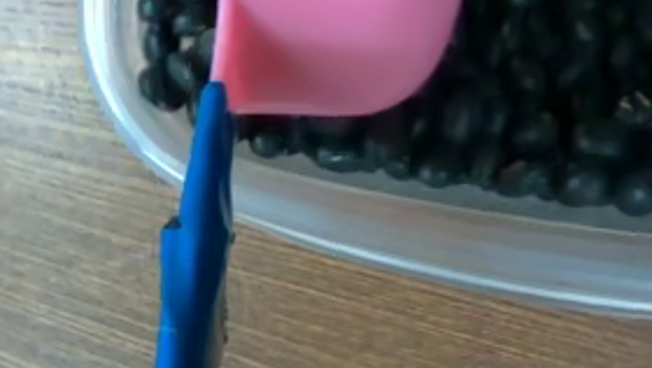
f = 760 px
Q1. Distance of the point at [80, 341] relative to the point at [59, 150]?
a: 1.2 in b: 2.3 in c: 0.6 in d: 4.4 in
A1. b

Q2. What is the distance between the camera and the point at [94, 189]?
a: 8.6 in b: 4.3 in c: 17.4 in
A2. a

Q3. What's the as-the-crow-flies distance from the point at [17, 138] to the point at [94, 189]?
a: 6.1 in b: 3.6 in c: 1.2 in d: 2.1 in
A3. c

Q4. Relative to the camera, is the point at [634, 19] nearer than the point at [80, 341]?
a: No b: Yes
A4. b

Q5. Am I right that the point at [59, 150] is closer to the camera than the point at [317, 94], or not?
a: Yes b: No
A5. b

